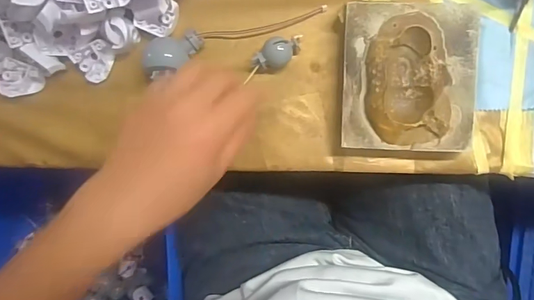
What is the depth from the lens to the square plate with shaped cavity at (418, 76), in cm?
33.0
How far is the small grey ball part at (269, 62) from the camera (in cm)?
34.0
